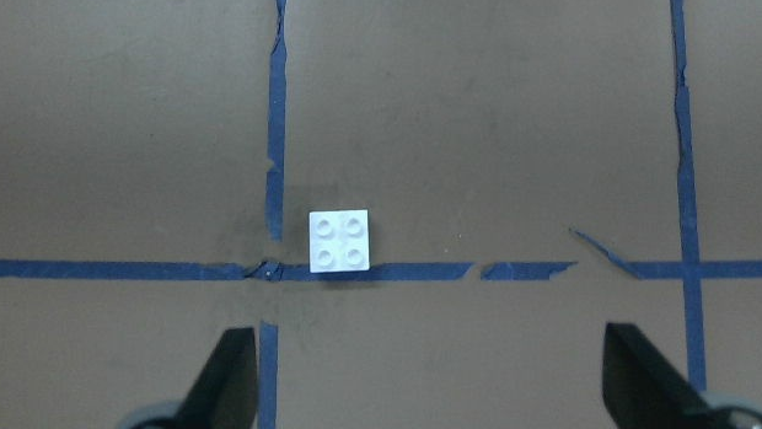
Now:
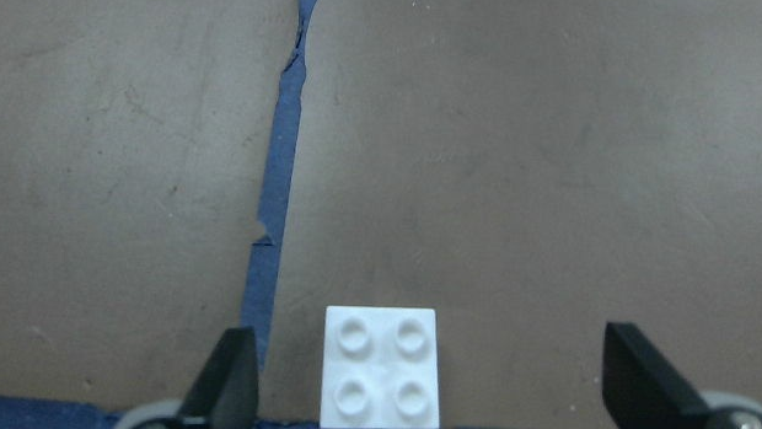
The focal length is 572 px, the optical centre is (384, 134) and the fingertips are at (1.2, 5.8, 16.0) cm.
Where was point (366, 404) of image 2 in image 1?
[332, 260]
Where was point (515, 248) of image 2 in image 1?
[420, 164]
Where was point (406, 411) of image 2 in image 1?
[351, 262]
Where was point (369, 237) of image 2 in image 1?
[334, 164]
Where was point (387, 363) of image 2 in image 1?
[342, 239]
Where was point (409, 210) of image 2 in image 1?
[357, 145]
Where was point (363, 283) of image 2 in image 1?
[331, 191]
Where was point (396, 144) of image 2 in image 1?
[347, 101]
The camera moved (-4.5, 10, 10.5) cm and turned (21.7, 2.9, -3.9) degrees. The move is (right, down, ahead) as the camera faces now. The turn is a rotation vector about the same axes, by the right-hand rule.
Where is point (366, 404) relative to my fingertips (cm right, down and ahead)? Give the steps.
Same point in image 1: (332, 260)
Lens distortion: small
Without the rotation = (332, 260) rotated by (-21.7, -2.9, 3.9) degrees = (272, 517)
Disparity in y = 517 - 404 = 113 px
Pixels from centre = 517 - 134 = 383 px
Depth = (focal length × move down - pixels from centre × move ahead) / disparity = (572 × 10 - 383 × 10.5) / 113 = (5720 - 4021.5) / 113 = 1698.5 / 113 = 15.0 cm
Right of the camera = (x - centre x) × depth / focal length = (366 - 384) × 15.0 / 572 = -0.5 cm
Down from the camera = (y - centre y) × depth / focal length = (404 - 134) × 15.0 / 572 = 7.1 cm
Offset = (right, down, depth) - fingertips = (-0.5, 7.1, 15.0) - (1.2, 5.8, 16.0) = (-1.7, 1.3, -1.0) cm
Between the fingers? maybe
